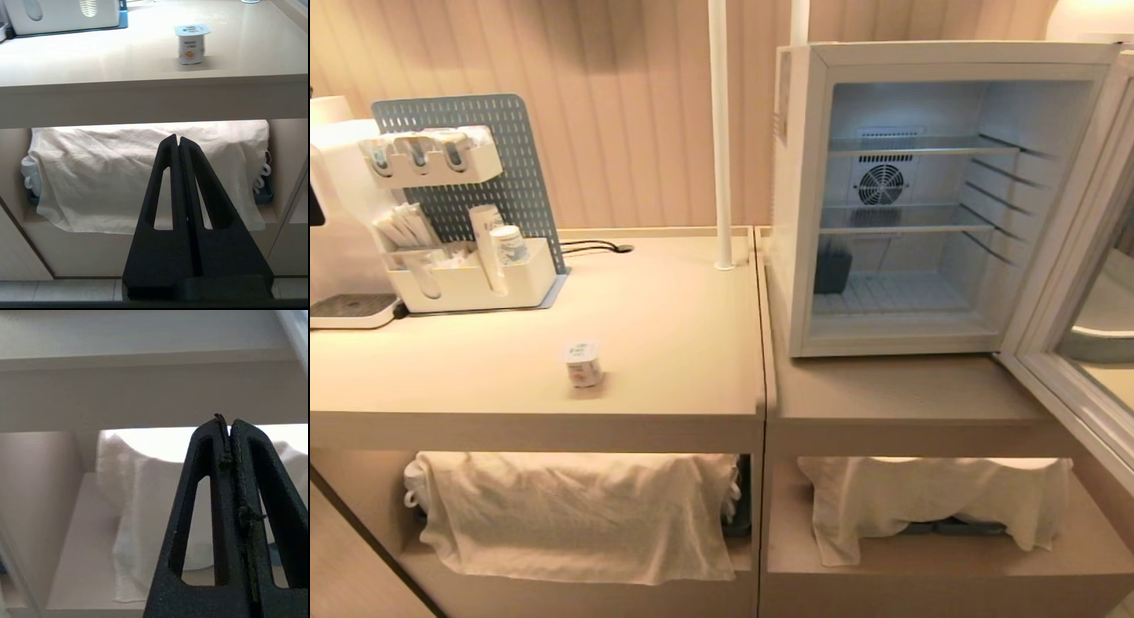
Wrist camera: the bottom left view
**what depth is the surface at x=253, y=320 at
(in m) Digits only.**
0.531

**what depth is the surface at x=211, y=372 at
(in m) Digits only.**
0.514

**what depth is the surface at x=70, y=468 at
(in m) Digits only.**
1.014

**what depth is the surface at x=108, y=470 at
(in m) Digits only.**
0.892

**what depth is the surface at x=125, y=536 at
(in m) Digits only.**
0.889

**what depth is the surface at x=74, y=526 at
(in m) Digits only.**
1.003

